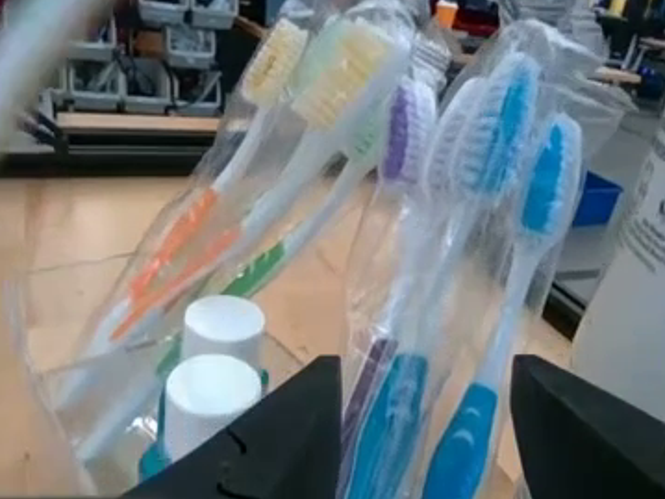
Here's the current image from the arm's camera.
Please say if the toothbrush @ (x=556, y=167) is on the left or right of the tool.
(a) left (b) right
b
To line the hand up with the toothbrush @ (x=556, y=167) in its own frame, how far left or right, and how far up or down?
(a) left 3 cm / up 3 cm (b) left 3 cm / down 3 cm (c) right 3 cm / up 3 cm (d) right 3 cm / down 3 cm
c
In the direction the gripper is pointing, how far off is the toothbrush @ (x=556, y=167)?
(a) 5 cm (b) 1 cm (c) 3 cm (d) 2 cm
c
